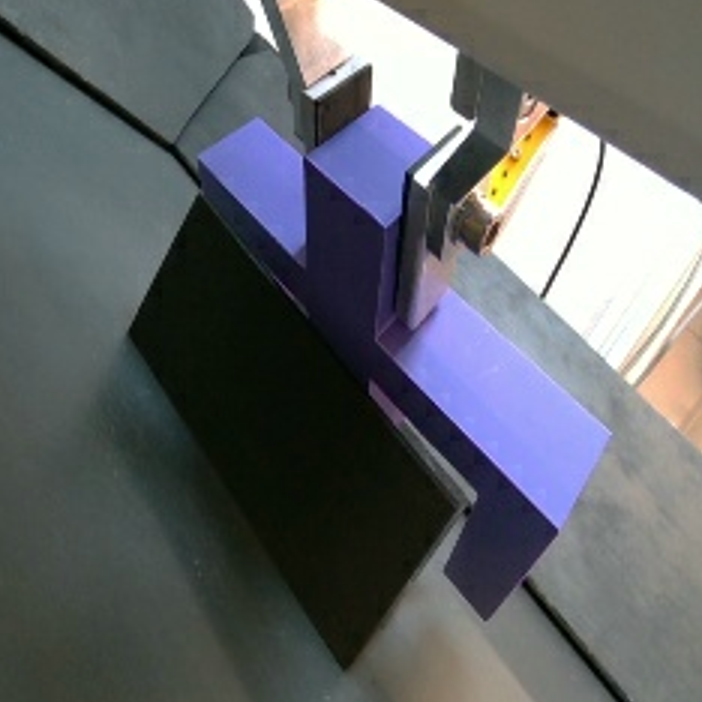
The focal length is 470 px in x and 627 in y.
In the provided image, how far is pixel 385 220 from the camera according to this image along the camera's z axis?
0.12 meters

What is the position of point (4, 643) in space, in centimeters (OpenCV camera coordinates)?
(-5.7, 3.6, 7.6)

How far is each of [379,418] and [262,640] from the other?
54 millimetres

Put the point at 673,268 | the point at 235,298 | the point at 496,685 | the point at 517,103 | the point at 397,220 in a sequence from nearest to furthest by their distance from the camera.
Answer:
1. the point at 517,103
2. the point at 397,220
3. the point at 235,298
4. the point at 496,685
5. the point at 673,268

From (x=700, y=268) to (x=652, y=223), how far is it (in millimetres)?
59

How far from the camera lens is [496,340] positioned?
0.14 m

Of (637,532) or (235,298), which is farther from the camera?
(637,532)

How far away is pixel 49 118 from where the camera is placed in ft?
0.92

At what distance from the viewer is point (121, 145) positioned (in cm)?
36.3

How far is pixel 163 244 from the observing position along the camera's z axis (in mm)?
276

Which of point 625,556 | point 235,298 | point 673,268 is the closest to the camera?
point 235,298

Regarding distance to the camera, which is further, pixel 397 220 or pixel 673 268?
pixel 673 268

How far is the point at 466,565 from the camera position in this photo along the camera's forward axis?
0.514ft

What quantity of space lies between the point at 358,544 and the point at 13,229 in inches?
5.80

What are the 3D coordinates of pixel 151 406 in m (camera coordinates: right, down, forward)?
(-0.066, 0.014, 0.153)

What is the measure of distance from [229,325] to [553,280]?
0.45m

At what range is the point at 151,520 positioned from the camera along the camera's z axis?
0.12m

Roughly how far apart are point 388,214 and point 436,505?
6.0cm

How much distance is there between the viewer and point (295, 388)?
14.7cm

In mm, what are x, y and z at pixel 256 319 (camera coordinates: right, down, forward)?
(-31, -8, 154)

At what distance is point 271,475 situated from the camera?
0.484ft

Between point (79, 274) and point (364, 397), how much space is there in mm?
120

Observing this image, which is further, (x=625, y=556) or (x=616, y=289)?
(x=616, y=289)
